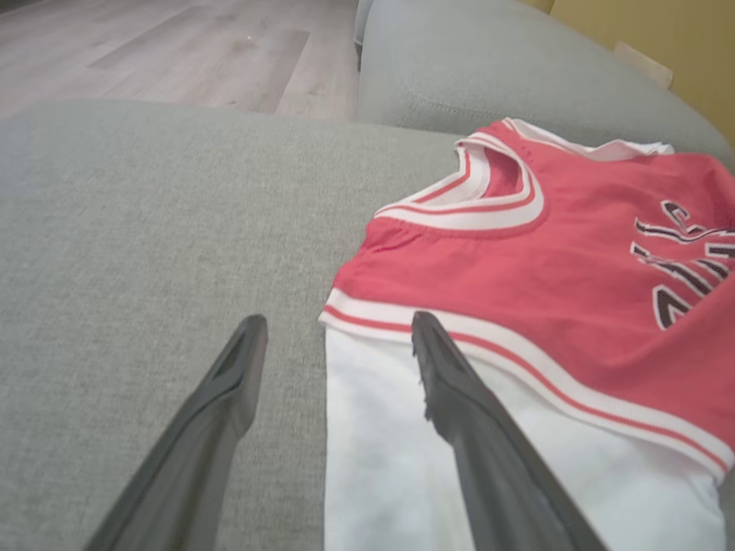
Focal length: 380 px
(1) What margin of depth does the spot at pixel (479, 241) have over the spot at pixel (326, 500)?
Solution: 0.083 m
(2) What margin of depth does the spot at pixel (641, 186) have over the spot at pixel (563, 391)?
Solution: 0.114 m
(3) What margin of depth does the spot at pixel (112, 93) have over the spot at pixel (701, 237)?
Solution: 0.904 m
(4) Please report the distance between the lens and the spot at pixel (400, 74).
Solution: 0.588 m
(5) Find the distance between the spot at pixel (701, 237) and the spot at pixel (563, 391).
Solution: 0.172 m
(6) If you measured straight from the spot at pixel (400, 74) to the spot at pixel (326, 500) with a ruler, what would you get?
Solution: 0.611 m
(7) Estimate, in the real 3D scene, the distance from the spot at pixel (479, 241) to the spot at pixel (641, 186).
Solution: 0.144 m
